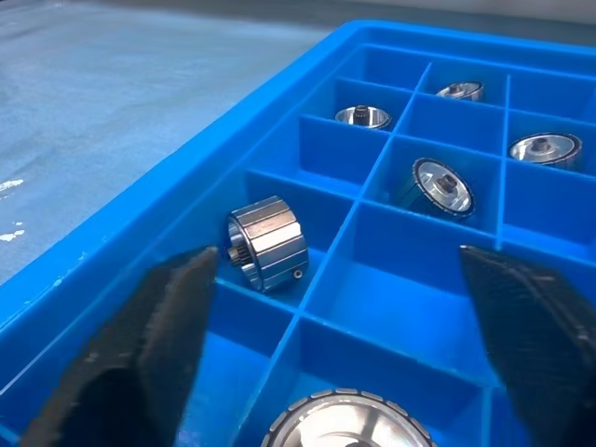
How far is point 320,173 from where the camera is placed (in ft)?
0.701

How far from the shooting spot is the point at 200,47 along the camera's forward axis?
0.390 metres

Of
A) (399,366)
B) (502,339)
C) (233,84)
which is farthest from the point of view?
(233,84)

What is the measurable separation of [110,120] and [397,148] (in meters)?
0.211

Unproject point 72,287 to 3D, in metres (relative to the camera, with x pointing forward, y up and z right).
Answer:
(0.094, -0.016, -0.059)

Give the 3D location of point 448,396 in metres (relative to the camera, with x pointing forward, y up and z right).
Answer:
(0.107, -0.050, 0.045)

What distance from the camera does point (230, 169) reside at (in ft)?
0.503

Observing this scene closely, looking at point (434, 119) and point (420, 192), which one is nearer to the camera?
point (420, 192)

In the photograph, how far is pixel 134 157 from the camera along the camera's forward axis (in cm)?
22.9

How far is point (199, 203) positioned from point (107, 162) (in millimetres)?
124

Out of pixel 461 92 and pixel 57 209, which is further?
pixel 461 92

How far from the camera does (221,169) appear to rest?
148mm

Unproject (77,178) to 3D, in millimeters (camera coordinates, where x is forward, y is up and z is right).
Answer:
(213, 29, -130)

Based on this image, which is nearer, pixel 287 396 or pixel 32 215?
pixel 287 396

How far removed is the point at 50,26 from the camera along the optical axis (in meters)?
0.454

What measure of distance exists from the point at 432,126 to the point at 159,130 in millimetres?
182

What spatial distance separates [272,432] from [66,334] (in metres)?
0.060

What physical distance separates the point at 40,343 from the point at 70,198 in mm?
134

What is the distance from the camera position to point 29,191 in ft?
0.670

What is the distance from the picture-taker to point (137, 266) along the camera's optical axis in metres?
0.113

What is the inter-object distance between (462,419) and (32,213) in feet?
0.710

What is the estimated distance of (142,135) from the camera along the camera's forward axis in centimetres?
25.0

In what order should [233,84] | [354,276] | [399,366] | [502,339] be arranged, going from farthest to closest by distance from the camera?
[233,84]
[354,276]
[399,366]
[502,339]
